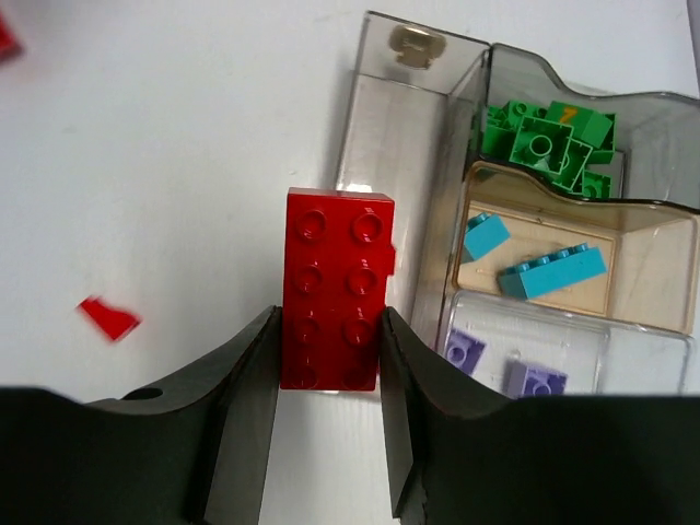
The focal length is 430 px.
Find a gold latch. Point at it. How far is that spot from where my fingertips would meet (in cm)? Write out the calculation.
Where the fingertips would meet: pixel (332, 316), depth ≈ 14.9 cm
Gold latch: pixel (417, 46), depth ≈ 27.5 cm
Ahead = object depth − fingertip depth = 27.5 − 14.9 = 12.6 cm
Right of the fingertips ≈ 5.0 cm
Down from the fingertips ≈ -16.1 cm
Total distance = √(ahead² + right² + down²) = √(12.6² + 5.0² + (-16.1)²) = 21.0 cm
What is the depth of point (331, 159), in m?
0.31
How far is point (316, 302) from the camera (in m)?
0.14
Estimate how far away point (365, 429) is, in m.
0.30
